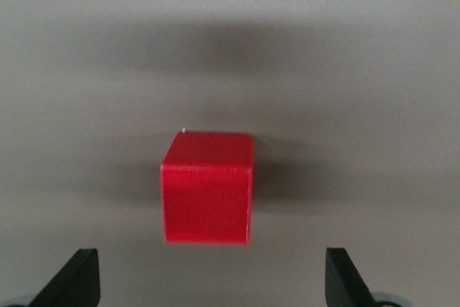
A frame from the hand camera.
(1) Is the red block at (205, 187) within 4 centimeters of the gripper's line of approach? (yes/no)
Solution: Yes
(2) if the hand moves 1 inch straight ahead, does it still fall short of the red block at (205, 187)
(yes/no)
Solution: Yes
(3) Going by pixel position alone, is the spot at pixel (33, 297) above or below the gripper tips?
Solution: Below
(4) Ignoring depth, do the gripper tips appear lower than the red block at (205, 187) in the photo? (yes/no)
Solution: Yes
